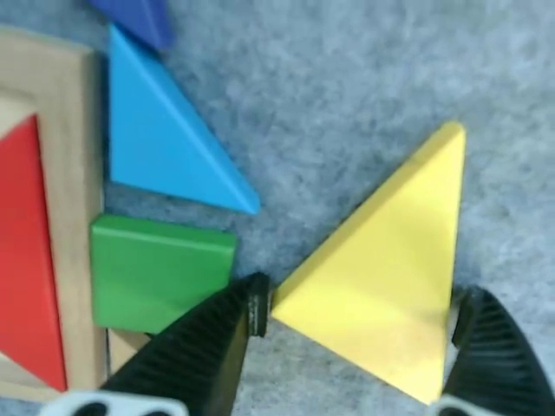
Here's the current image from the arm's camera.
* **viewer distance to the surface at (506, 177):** 94 mm
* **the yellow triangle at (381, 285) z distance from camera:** 100 mm
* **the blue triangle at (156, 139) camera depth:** 83 mm
